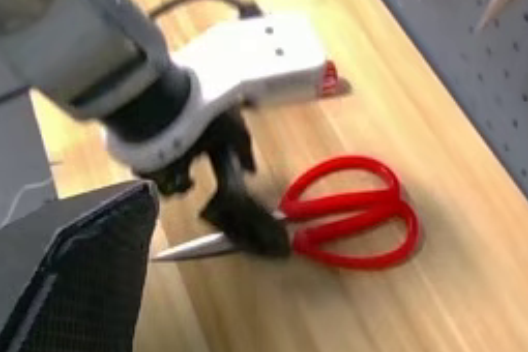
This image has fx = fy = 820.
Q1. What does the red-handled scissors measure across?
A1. I'd put it at 83 mm.

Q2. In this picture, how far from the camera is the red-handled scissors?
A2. Close to 536 mm.

